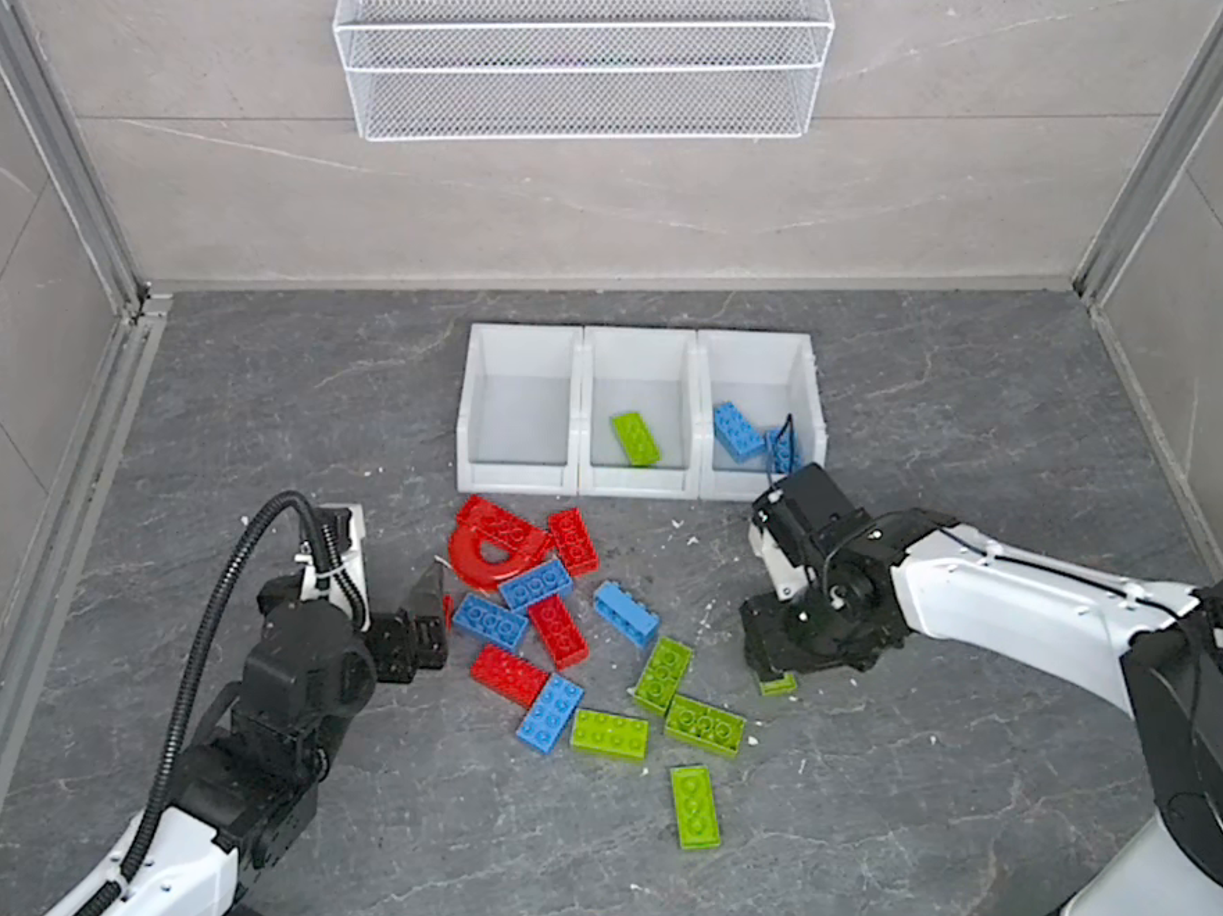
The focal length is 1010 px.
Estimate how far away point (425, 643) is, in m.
0.77
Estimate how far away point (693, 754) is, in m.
0.87
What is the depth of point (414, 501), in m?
1.04
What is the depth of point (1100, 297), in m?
1.26
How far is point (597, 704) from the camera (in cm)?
90.3
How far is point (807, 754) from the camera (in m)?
0.88
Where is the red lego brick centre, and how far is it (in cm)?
(549, 615), 93.6 cm
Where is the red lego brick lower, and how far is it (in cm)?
(510, 675), 90.1 cm
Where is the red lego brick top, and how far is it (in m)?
(569, 529), 0.999 m
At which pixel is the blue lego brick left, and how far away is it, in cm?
(490, 623), 93.3 cm
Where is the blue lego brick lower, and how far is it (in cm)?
(544, 719), 88.1 cm
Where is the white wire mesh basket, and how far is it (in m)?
(743, 58), 0.898 m
